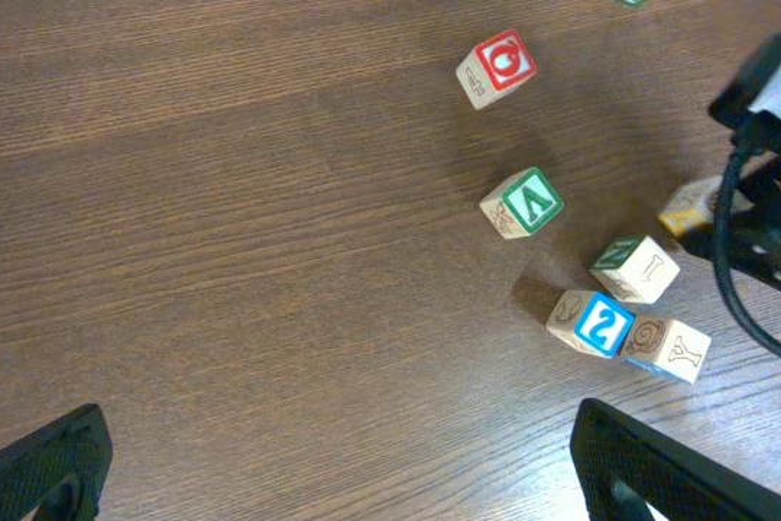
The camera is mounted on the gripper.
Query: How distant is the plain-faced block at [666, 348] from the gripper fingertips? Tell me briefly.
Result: Around 10.5 inches to the plain-faced block at [666, 348].
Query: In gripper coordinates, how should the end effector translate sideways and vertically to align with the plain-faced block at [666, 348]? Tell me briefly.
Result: Go 7.6 inches to the right and 3.8 inches down.
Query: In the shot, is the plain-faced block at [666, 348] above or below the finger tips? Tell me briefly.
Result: In the shot, the plain-faced block at [666, 348] is above the finger tips.
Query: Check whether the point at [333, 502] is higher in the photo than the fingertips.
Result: No.
